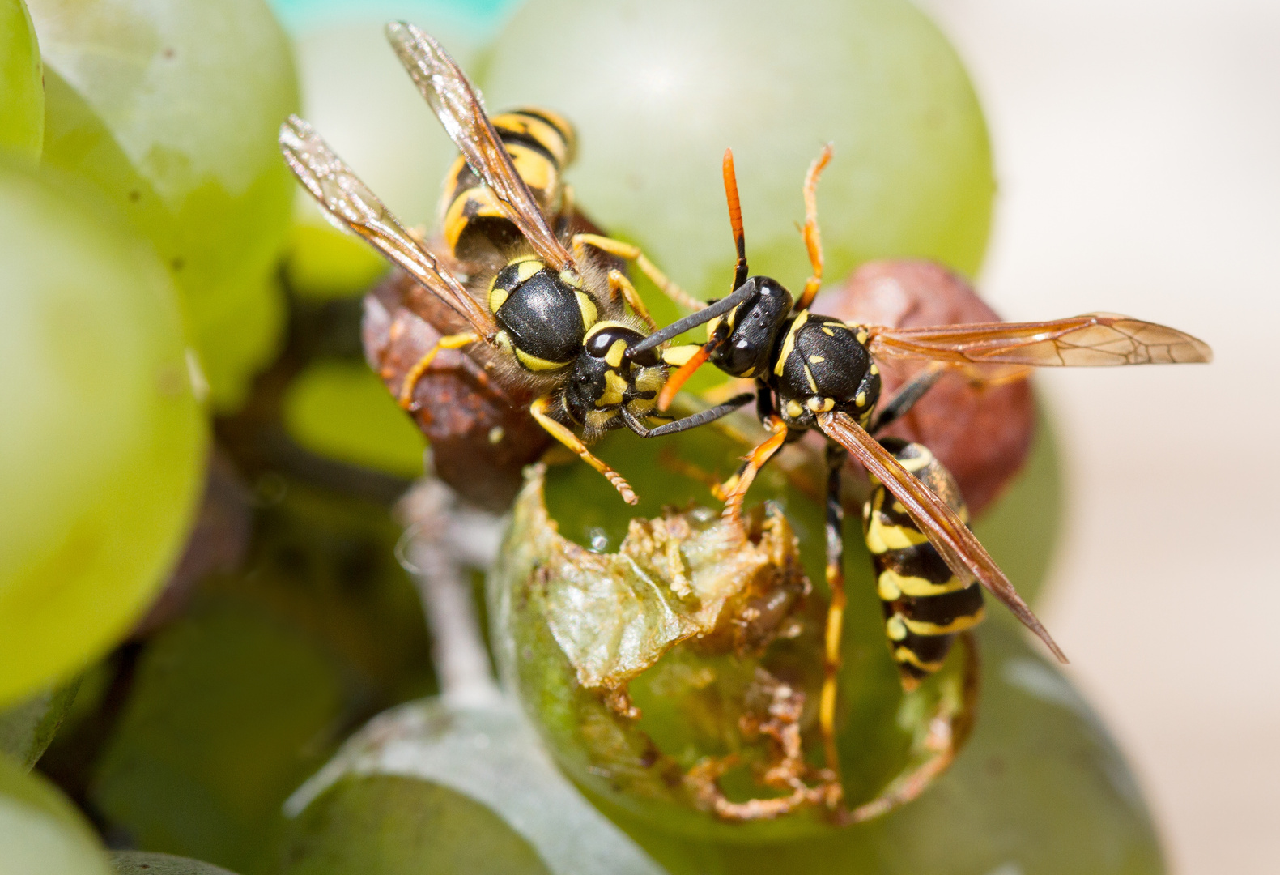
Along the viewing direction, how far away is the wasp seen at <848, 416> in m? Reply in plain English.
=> Maybe 0.051 m.
